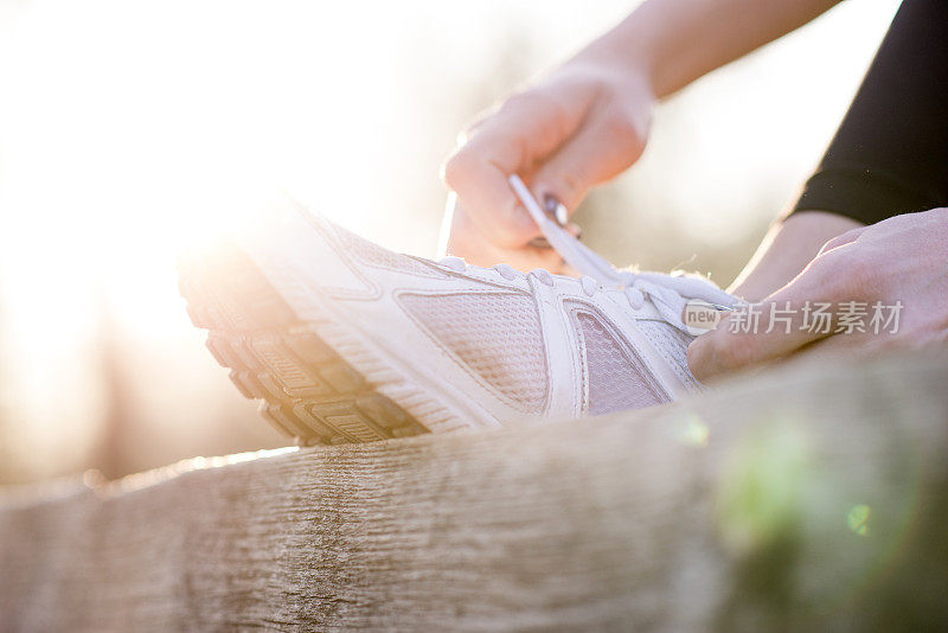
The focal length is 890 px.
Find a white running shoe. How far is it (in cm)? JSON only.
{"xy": [433, 334], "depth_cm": 36.1}
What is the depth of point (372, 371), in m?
0.33
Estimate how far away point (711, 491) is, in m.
0.21
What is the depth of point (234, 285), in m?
0.35
